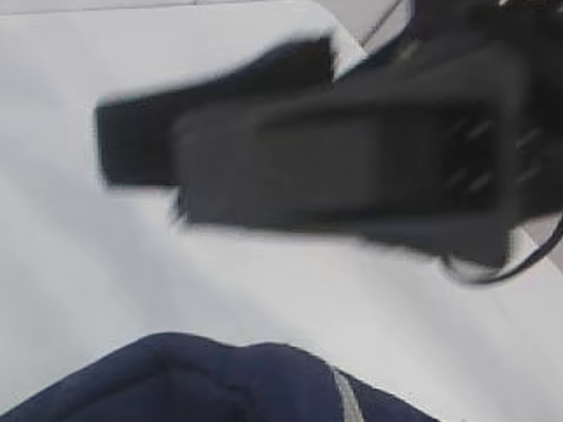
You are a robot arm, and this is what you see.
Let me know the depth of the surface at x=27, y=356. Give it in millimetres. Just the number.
406
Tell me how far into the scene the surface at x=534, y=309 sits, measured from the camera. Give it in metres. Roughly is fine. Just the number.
0.75
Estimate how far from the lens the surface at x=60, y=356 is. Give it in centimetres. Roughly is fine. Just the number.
42
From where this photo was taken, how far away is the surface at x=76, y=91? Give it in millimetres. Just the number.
562
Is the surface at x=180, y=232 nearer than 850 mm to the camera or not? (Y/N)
Y
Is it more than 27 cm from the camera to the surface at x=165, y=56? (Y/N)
Y
